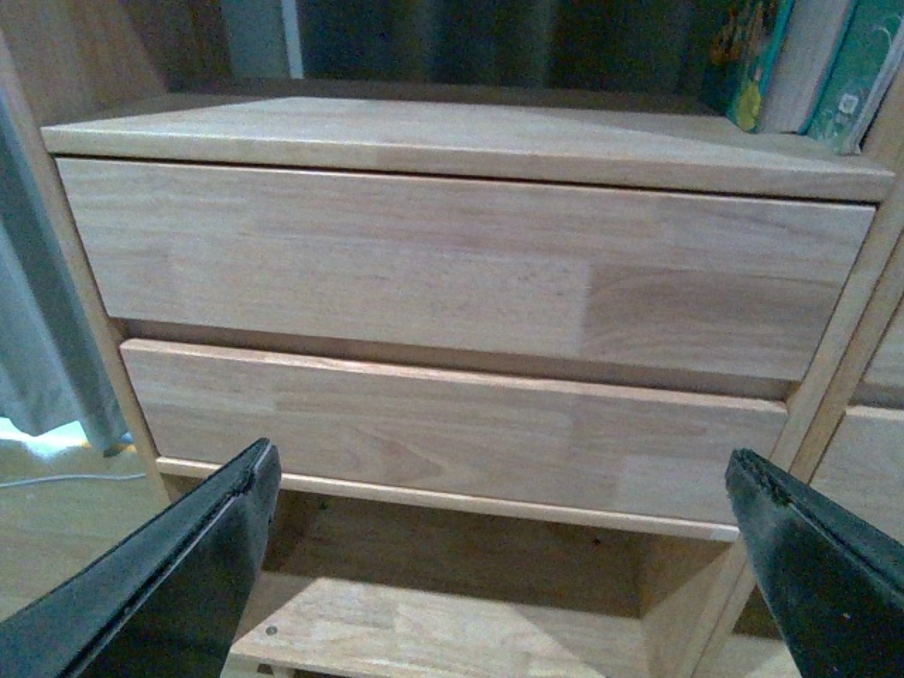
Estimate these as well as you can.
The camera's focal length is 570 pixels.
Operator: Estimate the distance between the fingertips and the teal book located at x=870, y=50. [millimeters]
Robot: 409 millimetres
